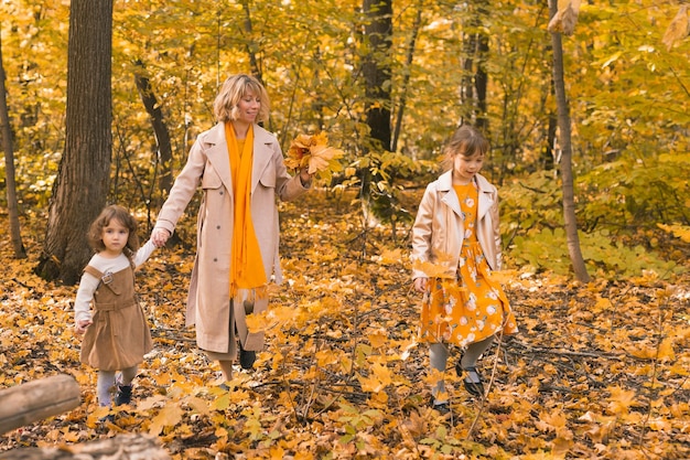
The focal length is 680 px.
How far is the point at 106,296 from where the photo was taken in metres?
3.60

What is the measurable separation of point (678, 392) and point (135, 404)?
3.26 m

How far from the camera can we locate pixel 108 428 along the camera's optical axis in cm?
348

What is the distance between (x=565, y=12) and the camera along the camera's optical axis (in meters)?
3.17

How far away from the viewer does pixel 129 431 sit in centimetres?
343

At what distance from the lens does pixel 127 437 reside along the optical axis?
2.07 metres

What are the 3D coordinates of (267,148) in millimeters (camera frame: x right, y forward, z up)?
(-446, 3879, 468)

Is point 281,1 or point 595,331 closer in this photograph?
point 595,331

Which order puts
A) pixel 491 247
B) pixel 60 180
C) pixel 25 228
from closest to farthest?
pixel 491 247 < pixel 60 180 < pixel 25 228

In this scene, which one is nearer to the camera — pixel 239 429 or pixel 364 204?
pixel 239 429

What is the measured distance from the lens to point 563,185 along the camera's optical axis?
674 cm

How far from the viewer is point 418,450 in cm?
292

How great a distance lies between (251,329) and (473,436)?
122 cm

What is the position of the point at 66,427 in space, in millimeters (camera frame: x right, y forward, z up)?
(-1428, 3469, -1012)

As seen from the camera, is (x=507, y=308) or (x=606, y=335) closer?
(x=507, y=308)

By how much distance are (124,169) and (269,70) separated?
3482 mm

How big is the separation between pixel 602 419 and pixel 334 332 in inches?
97.0

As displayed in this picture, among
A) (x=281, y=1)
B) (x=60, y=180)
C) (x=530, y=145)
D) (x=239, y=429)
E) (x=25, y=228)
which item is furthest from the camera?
(x=530, y=145)

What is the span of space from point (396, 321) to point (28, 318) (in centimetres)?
310

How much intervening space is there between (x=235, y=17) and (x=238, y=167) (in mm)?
4479

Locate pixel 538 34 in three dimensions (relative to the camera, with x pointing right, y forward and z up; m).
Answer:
(2.73, 9.55, 2.76)

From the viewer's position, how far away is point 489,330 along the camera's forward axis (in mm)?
3701

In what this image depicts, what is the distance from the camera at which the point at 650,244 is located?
856cm
